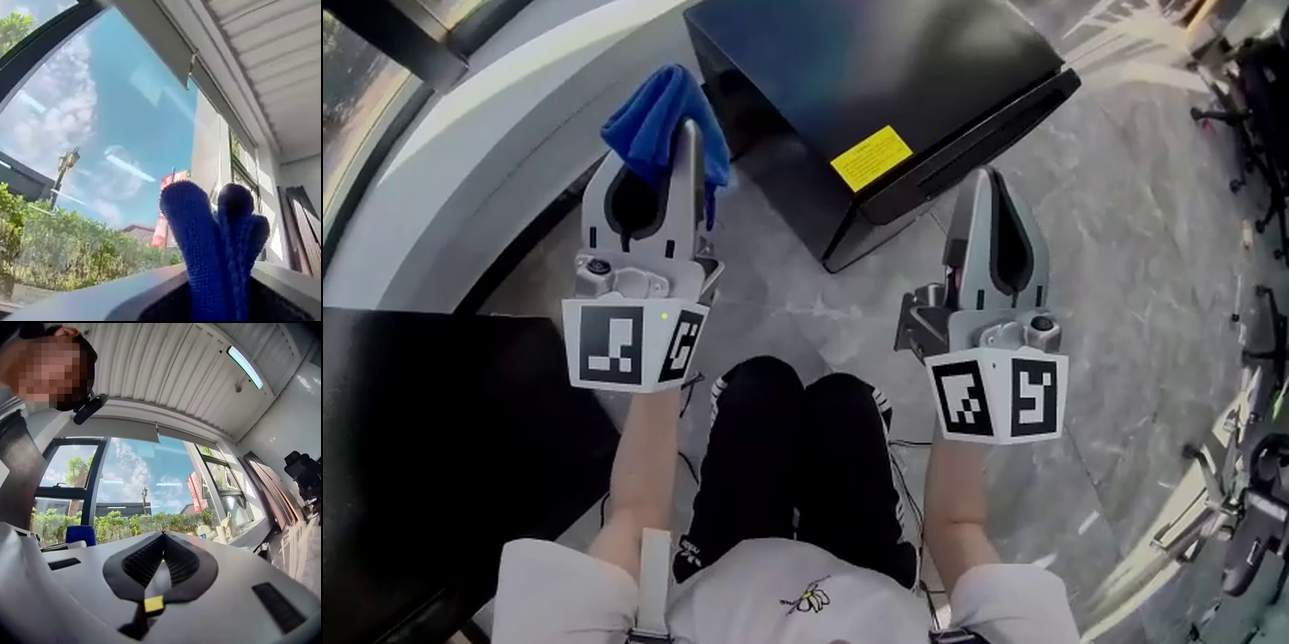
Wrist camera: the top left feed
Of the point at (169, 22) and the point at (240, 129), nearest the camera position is the point at (169, 22).
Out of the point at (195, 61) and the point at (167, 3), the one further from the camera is the point at (195, 61).
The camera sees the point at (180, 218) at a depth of nine centimetres.
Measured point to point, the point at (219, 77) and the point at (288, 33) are ninety-seven centimetres apart.
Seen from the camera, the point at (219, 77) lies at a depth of two hundred one centimetres.
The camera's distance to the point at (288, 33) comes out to one hundred sixty-three centimetres.
